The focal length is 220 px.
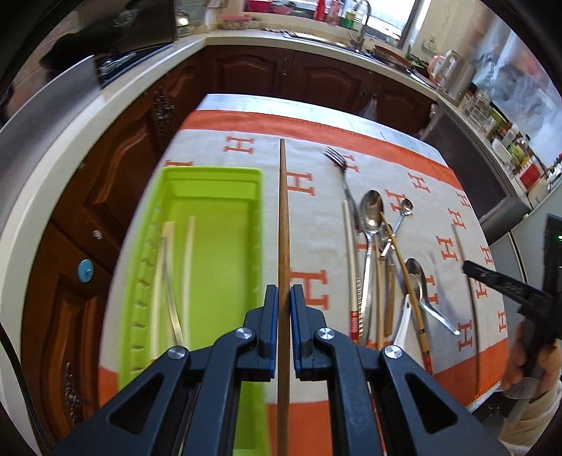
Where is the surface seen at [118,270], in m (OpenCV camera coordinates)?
(-0.183, 0.037, 0.193)

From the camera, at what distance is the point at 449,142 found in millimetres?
682

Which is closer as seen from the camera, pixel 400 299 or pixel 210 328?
pixel 210 328

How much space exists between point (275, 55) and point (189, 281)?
2.856 ft

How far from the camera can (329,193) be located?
297 mm

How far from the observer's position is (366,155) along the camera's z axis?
36.8 centimetres

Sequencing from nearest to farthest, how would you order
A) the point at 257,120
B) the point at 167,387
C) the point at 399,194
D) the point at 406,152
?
1. the point at 167,387
2. the point at 399,194
3. the point at 257,120
4. the point at 406,152

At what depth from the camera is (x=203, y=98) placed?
747mm

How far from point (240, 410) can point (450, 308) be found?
12.17 inches

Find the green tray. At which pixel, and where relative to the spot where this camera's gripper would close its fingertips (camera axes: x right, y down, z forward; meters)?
[148, 225], offset (-0.130, -0.048, 0.055)

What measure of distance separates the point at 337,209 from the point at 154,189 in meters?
0.229

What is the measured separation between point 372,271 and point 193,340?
213mm

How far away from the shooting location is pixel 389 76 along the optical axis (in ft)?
2.149

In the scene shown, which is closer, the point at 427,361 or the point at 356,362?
the point at 356,362

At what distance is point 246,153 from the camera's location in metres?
0.312

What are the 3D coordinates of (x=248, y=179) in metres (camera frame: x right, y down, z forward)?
(-0.036, -0.066, 0.238)

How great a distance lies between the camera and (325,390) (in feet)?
0.559

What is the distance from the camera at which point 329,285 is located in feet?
0.750

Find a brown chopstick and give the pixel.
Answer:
(283, 225)
